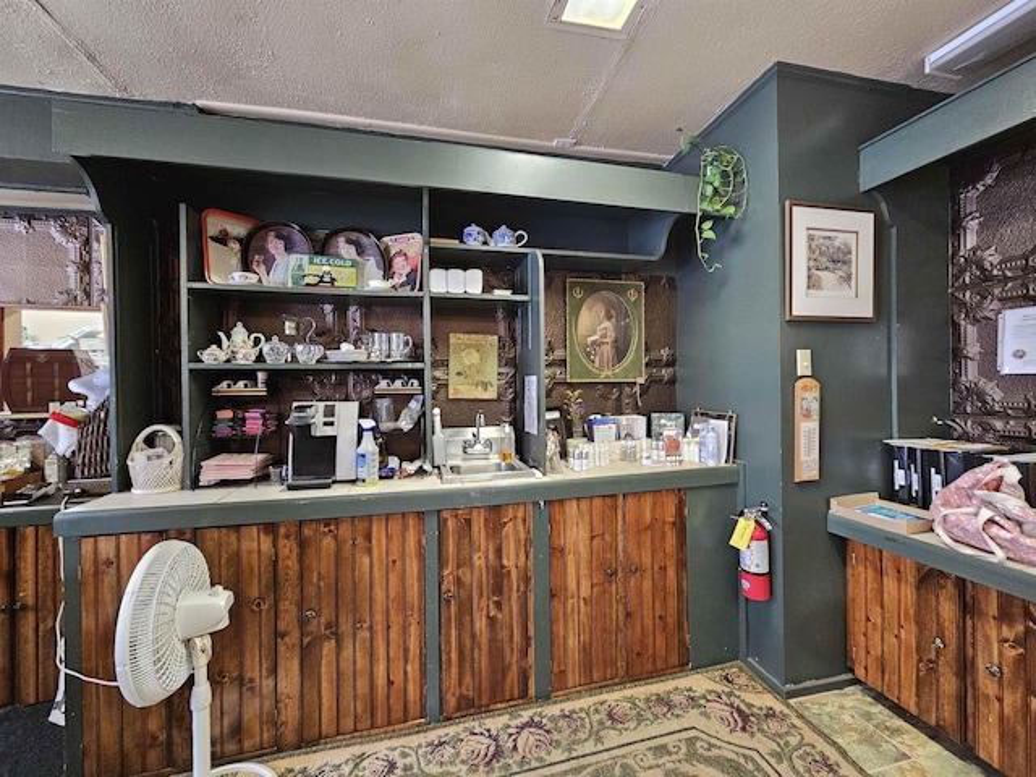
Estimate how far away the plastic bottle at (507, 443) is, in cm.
272.5
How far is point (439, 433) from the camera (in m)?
2.520
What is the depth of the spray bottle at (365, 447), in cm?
218.4
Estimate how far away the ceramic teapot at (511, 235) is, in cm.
248.4
